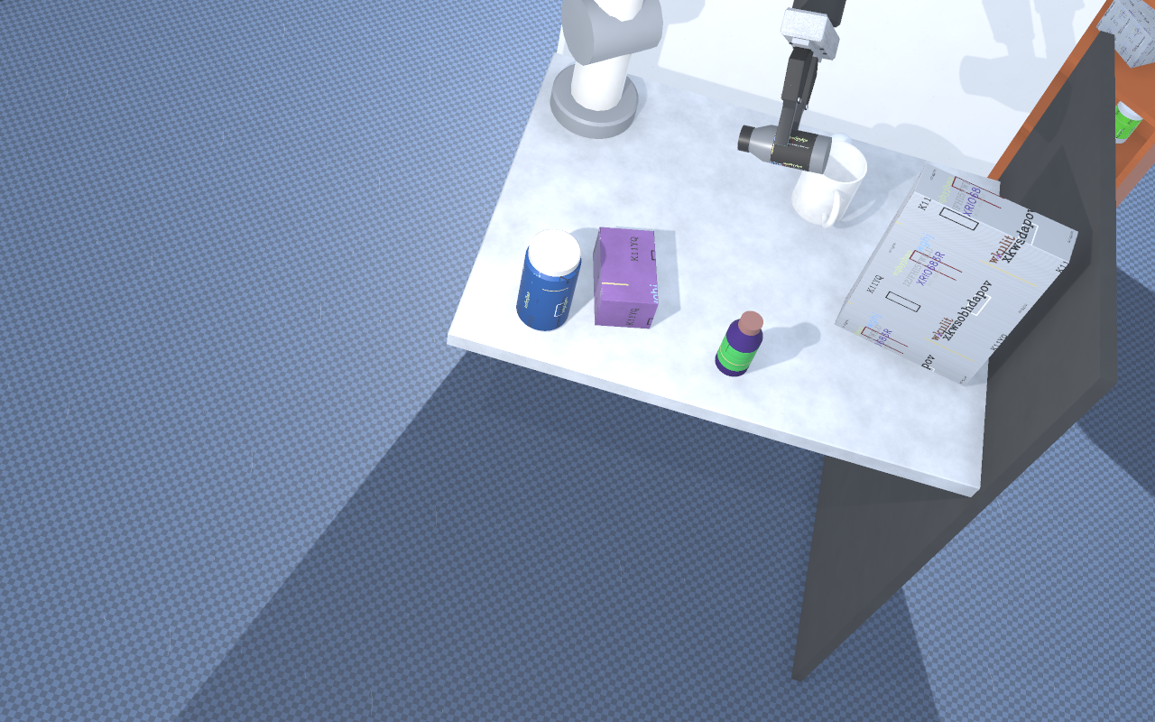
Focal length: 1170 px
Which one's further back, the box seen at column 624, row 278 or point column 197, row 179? point column 197, row 179
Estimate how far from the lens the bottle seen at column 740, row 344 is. 5.0 feet
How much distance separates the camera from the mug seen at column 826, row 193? 5.5 feet
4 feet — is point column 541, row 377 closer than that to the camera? no
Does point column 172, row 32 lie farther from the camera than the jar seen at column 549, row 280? yes
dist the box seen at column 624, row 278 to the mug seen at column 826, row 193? 1.1 feet
